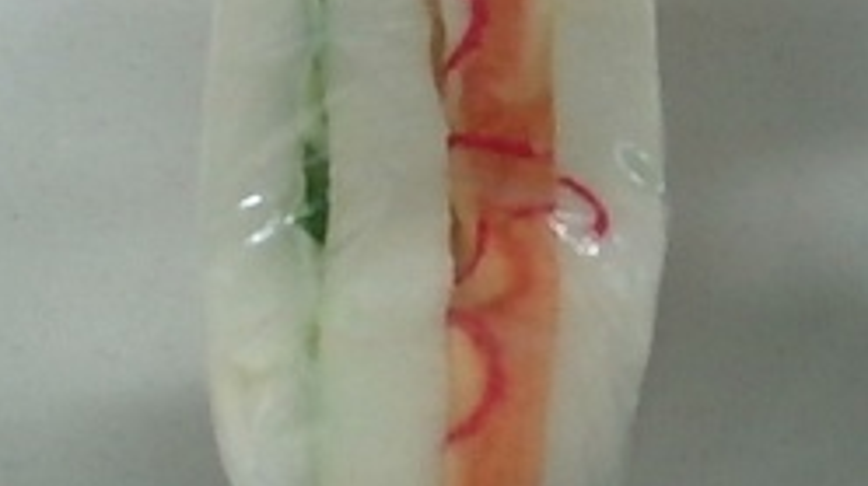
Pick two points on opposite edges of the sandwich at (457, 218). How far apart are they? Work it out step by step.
True size ≈ 4.6 cm
Endpoints: (205, 227), (666, 211)
Size in pixels = sqrt((666 - 205)^2 + (227 - 211)^2) = 461 px
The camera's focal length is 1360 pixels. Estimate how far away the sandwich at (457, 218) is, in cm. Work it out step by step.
Depth = focal length * true size / size in pixels = 1360 * 4.6 / 461 = 13.6 cm
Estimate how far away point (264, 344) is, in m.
0.126
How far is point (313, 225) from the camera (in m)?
0.131
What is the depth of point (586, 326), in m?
0.128
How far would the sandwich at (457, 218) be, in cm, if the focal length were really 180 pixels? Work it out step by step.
Depth = focal length * true size / size in pixels = 180 * 4.6 / 461 = 1.8 cm
